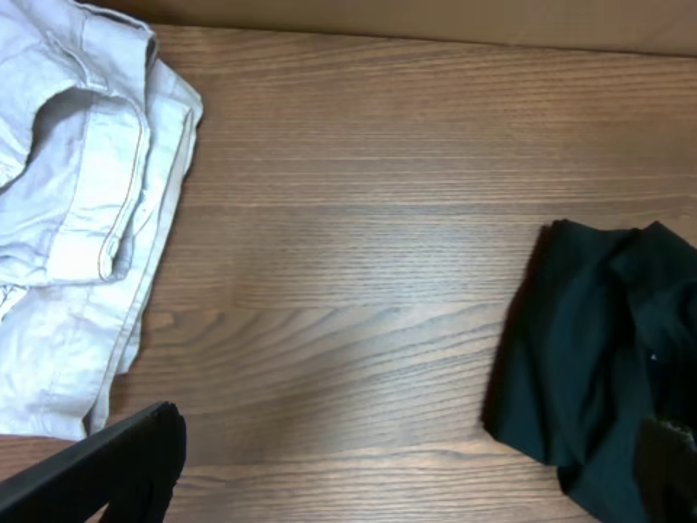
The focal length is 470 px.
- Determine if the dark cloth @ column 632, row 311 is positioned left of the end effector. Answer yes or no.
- No
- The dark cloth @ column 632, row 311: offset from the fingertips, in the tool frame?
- 192 mm right, 147 mm down, 280 mm forward
